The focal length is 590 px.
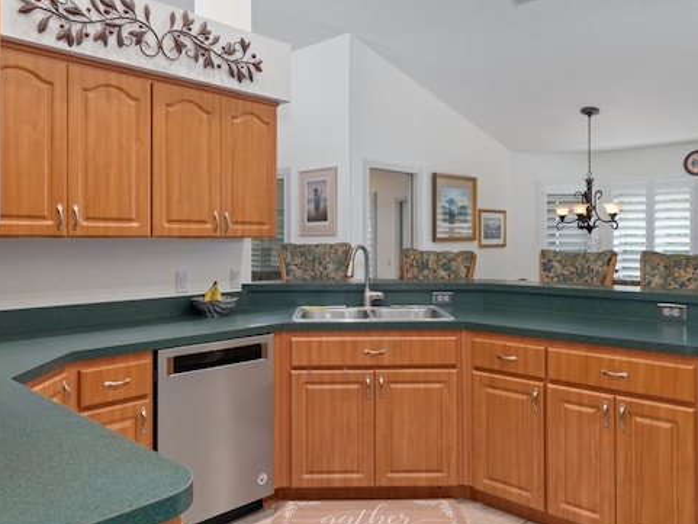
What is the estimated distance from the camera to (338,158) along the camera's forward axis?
17.7 ft

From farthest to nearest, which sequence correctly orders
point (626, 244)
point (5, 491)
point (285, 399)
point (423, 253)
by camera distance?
point (626, 244), point (423, 253), point (285, 399), point (5, 491)

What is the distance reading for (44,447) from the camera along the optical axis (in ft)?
3.66

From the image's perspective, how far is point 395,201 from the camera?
7.78 metres

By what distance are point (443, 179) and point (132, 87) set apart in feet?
14.2

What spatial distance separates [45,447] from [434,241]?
552 centimetres

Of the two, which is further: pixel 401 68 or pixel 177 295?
pixel 401 68

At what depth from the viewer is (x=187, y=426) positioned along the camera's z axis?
2.47m

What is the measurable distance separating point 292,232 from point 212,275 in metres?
2.54

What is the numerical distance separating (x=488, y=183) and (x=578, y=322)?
4.82 meters

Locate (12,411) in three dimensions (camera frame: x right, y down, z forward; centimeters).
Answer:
(-78, 35, 136)

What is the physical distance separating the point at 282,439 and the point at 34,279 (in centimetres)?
136

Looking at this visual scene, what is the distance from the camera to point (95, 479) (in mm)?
962

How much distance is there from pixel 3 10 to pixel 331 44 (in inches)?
141

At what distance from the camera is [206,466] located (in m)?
2.55

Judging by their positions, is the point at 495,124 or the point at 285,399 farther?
the point at 495,124

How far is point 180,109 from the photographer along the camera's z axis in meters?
2.82

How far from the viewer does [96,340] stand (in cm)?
237

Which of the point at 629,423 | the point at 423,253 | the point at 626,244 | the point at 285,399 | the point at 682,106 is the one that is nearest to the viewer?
the point at 629,423

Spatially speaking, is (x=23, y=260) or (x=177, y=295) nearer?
(x=23, y=260)

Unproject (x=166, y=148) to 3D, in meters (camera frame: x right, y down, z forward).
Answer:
(-0.85, -0.53, 2.76)

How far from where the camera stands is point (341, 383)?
2.83m

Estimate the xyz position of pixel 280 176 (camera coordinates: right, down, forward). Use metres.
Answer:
(-0.69, -0.86, 5.95)
